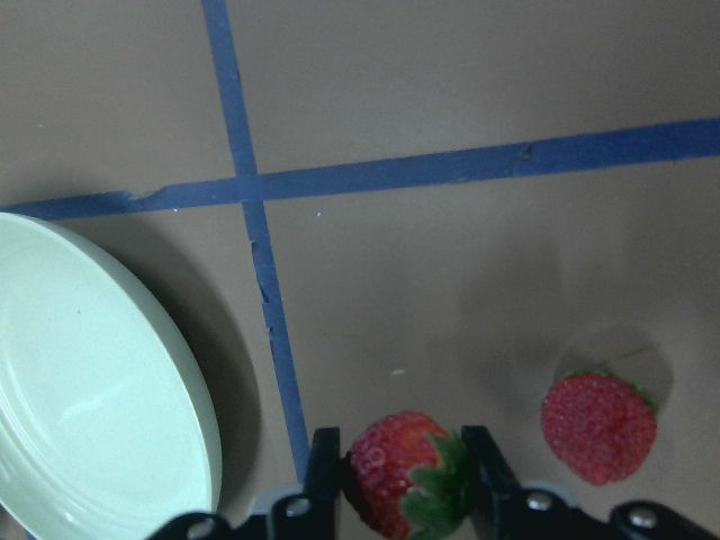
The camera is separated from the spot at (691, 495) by 16.1 centimetres.
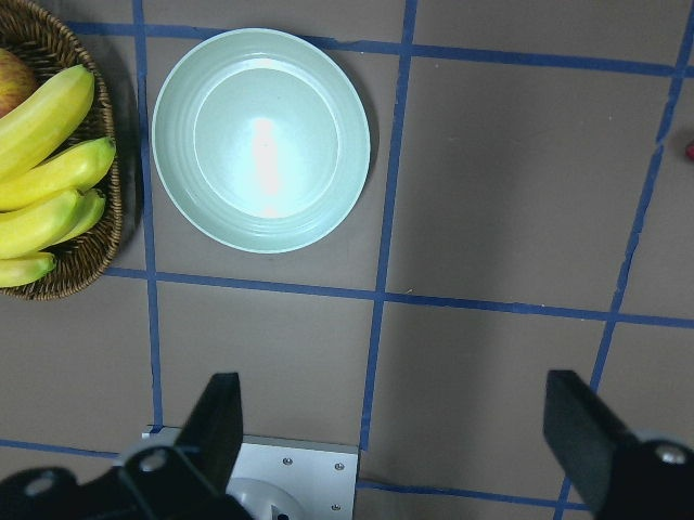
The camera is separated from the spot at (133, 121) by 47.1 centimetres.
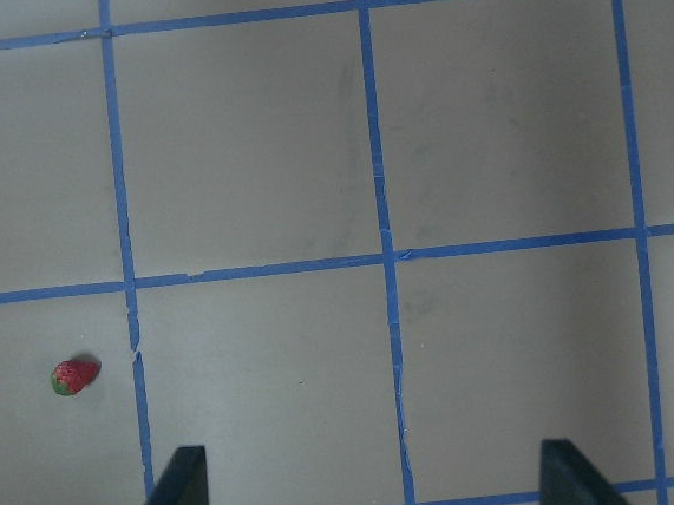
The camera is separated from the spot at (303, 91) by 50.7 centimetres.
